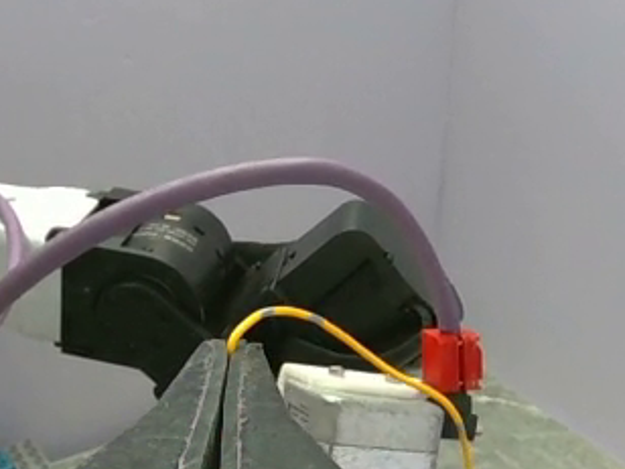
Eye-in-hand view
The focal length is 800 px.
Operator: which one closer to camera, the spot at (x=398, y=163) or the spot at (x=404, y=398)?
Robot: The spot at (x=404, y=398) is nearer the lens.
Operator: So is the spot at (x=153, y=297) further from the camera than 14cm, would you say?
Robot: yes
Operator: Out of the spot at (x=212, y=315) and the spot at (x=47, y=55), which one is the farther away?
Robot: That's the spot at (x=47, y=55).
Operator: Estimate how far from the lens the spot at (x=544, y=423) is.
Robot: Roughly 96cm.
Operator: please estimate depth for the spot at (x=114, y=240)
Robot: Its depth is about 34cm.
